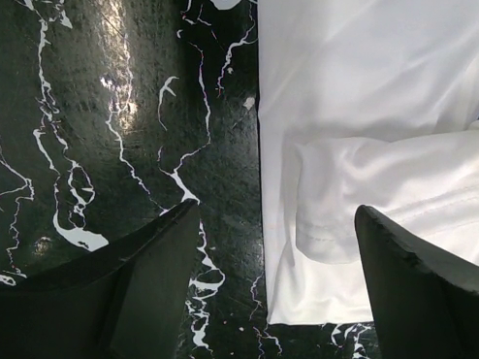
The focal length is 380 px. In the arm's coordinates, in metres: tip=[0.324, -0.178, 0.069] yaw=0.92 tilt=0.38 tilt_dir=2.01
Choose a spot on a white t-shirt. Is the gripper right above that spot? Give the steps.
White t-shirt: at (379, 17)
Where the gripper would land: (259, 147)
Error right in the picture: about 0.054 m
Error up in the picture: about 0.065 m
Picture right, in the arm's axes = (cos(yaw), sin(yaw)) = (cos(0.92), sin(0.92)) = (0.606, 0.796)
Picture up, in the arm's axes = (-sin(yaw), cos(yaw)) = (-0.796, 0.606)
Move = error right * picture right + error up * picture up = 0.054 * (0.606, 0.796) + 0.065 * (-0.796, 0.606) = (-0.019, 0.082) m
New position = tip + move = (0.324, -0.178) + (-0.019, 0.082) = (0.305, -0.096) m
Distance to move = sqrt((-0.019)^2 + 0.082^2) = 0.084 m
Lined up (within 0.02 m)? 0.084 >= 0.02, so no
